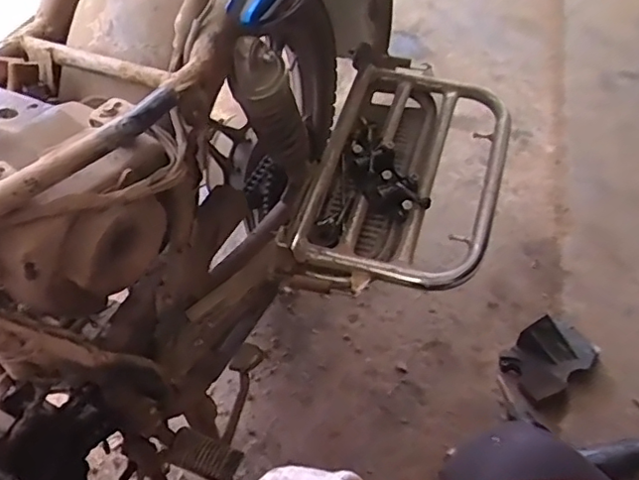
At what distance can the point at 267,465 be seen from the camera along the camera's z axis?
3.155 ft

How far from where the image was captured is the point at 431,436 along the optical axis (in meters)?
1.032

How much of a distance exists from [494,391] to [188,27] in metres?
0.862

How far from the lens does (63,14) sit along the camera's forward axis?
62.7 centimetres

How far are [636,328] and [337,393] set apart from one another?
0.644m

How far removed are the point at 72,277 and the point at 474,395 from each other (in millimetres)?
822

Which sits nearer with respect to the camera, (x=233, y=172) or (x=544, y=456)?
(x=544, y=456)

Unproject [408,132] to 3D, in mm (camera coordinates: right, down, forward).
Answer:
(127, -154, 824)

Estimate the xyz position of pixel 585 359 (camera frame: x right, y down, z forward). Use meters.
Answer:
(0.510, 0.229, 1.102)

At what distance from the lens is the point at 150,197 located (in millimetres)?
520

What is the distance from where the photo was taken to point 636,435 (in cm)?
102.2

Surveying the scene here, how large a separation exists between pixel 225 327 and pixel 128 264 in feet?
0.728

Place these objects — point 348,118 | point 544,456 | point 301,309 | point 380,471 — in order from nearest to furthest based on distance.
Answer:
point 544,456, point 348,118, point 380,471, point 301,309

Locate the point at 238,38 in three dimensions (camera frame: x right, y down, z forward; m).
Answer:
(-0.081, -0.203, 0.578)

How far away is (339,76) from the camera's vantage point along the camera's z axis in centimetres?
115.8

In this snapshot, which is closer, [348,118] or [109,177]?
[109,177]

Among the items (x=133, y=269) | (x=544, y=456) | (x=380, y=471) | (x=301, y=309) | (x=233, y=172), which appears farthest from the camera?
(x=301, y=309)

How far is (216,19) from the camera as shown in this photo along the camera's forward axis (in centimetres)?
55.9

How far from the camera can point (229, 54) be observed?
585 mm

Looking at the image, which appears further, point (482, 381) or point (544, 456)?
point (482, 381)

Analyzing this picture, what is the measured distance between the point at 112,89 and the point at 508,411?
0.876 meters

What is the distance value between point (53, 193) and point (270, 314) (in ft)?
2.332

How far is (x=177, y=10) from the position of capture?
578 mm
